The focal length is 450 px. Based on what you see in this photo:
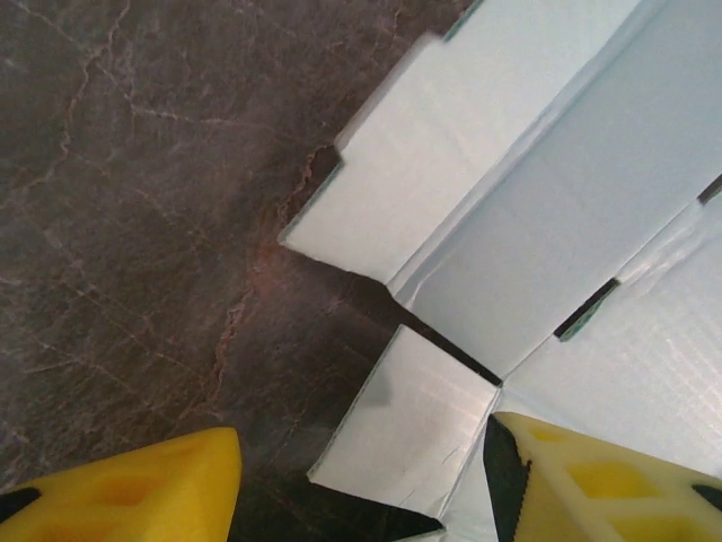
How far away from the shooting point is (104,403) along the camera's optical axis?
97 mm

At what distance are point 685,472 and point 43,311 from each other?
0.119m

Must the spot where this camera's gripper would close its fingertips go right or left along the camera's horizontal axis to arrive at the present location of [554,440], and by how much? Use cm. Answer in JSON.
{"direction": "right", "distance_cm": 3.4}

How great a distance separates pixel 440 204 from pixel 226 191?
5.2cm

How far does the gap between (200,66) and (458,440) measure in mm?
108

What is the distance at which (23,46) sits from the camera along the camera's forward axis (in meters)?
0.089

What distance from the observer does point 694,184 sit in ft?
0.330

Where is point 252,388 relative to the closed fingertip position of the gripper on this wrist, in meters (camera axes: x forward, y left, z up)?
(0.017, 0.027, 0.006)

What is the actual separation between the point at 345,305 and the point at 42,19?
91mm

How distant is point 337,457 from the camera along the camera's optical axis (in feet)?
0.293

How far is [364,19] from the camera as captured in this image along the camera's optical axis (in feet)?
0.393

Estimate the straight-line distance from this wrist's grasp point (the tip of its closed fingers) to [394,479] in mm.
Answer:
15

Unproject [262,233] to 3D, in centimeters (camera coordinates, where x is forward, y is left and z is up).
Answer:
(11.0, 2.3, 1.0)

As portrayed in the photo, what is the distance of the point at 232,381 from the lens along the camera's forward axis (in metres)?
0.108

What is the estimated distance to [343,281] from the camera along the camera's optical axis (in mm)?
120

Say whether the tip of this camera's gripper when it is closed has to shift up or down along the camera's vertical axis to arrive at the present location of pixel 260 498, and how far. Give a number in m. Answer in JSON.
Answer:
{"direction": "down", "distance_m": 0.023}

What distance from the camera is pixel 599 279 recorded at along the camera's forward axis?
0.351 feet

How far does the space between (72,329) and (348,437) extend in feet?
0.206

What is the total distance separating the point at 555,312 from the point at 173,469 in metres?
0.089

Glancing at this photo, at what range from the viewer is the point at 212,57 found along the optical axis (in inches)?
4.09

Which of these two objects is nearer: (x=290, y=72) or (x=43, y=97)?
(x=43, y=97)

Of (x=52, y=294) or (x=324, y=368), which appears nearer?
(x=52, y=294)

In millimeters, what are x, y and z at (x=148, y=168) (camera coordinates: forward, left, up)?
(99, 47, 23)

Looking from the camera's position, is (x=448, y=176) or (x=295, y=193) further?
(x=295, y=193)

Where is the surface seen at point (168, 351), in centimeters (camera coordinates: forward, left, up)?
(10.2, 4.3, -1.8)
